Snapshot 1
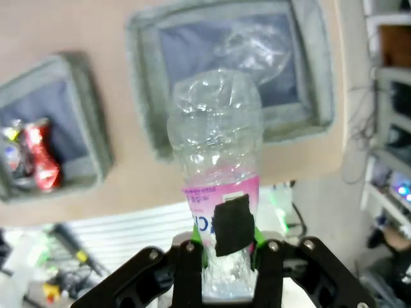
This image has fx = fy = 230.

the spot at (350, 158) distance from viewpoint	1477 millimetres.
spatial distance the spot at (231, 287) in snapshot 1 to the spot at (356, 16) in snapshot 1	1601 millimetres.
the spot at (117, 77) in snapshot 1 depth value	355 millimetres.
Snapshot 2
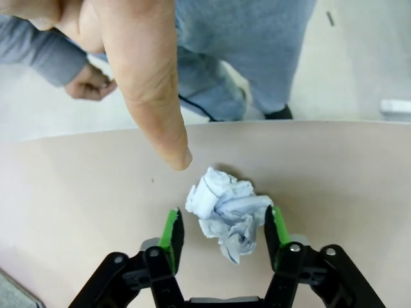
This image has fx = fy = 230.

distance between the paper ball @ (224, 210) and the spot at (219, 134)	57 millimetres.
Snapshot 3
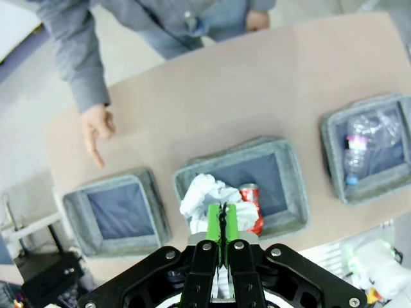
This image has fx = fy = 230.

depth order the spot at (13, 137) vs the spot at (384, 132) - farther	The spot at (13, 137).
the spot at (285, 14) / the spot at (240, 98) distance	1189 millimetres.
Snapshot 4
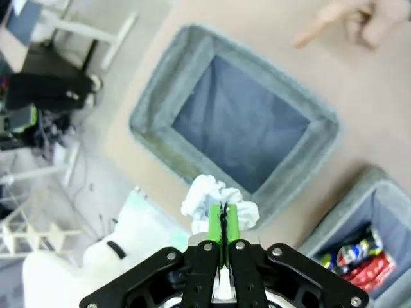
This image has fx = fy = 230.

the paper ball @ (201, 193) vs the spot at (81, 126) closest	The paper ball @ (201, 193).
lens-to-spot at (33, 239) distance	1676 millimetres.
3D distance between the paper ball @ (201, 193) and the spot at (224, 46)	301 millimetres.
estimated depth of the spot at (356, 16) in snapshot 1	1033 millimetres.
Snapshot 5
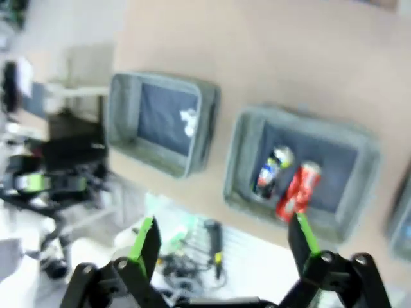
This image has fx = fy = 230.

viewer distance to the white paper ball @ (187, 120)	579 millimetres.
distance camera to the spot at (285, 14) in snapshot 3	1304 millimetres.
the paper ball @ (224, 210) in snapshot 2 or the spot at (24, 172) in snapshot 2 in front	The paper ball @ (224, 210) in snapshot 2.
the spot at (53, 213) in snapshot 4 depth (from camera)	2174 millimetres.
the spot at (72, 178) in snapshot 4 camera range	1951 millimetres.
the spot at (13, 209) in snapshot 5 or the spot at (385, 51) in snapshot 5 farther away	The spot at (13, 209) in snapshot 5.
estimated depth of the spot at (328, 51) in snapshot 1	286 millimetres.
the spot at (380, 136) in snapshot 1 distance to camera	1271 millimetres.
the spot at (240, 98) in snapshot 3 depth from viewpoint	565 millimetres.
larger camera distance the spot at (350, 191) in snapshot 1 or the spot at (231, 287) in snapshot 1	The spot at (350, 191) in snapshot 1.
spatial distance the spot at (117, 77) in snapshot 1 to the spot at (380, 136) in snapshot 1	1611 millimetres.
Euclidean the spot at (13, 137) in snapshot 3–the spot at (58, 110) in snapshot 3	769 millimetres.
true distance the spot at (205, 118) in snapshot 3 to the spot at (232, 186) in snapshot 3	182 millimetres.
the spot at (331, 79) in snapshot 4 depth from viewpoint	334 millimetres.
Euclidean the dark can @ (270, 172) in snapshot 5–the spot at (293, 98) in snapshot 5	159 millimetres.
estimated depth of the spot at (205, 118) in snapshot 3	587 millimetres.
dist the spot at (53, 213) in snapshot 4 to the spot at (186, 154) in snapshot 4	2462 millimetres.
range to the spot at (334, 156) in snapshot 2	151 millimetres.
